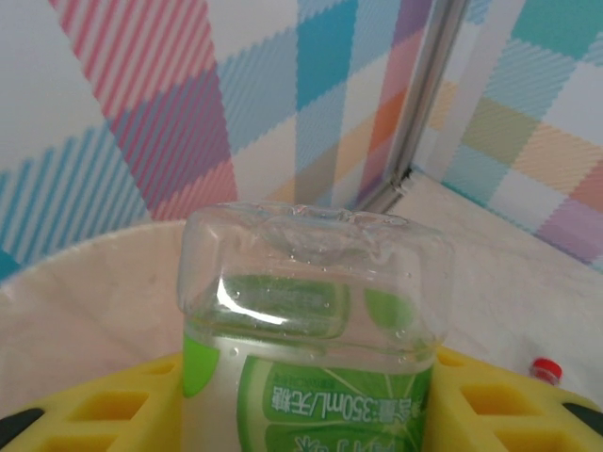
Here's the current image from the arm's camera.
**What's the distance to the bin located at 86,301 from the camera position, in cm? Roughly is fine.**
Depth: 23 cm.

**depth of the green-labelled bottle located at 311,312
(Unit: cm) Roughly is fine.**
Somewhere near 6 cm.

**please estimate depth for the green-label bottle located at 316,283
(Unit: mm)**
Its depth is about 64 mm.

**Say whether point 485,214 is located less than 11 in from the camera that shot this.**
no

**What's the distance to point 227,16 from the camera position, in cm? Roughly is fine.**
24 cm from the camera.

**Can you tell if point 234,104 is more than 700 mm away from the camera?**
no

